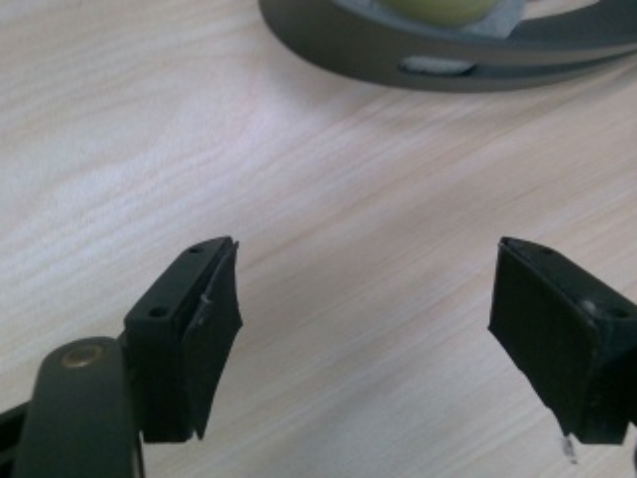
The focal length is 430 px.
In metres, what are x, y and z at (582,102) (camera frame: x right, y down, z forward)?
(0.110, -0.057, 0.178)

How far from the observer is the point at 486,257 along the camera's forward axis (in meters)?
0.168

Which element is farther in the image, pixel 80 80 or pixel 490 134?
pixel 490 134

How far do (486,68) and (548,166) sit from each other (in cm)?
5.0

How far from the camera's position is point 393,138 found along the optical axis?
160mm

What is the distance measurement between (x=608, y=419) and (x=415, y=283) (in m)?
0.093

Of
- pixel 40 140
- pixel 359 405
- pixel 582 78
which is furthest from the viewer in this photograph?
pixel 582 78

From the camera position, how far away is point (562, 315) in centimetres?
7.5

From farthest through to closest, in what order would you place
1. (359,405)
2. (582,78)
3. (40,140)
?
(582,78), (359,405), (40,140)

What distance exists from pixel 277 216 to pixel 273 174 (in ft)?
0.048

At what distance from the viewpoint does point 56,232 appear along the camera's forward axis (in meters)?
0.136

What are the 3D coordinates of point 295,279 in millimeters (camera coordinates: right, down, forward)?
(-8, 14, 152)

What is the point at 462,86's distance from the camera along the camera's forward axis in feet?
0.520

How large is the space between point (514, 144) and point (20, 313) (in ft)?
0.607

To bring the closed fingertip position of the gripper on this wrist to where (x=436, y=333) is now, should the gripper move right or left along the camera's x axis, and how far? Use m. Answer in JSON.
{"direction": "right", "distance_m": 0.034}

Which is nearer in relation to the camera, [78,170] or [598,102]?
[78,170]

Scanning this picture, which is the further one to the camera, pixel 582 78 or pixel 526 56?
pixel 582 78

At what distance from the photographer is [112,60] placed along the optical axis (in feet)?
0.461

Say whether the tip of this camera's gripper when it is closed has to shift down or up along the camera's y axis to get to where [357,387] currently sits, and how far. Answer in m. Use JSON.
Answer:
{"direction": "down", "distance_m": 0.046}

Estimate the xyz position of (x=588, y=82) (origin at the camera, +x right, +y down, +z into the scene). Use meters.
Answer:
(0.113, -0.066, 0.179)

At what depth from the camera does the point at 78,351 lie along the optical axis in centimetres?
6.8

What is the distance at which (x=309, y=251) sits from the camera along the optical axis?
15.3cm

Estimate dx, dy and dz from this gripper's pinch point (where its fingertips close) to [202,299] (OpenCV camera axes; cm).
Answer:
(-3.2, 0.4, -3.4)

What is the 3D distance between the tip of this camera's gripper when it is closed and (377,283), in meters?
0.047

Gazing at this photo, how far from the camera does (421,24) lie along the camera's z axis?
0.407 ft

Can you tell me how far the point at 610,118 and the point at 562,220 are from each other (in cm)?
5.0

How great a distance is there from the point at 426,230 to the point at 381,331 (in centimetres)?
4.2
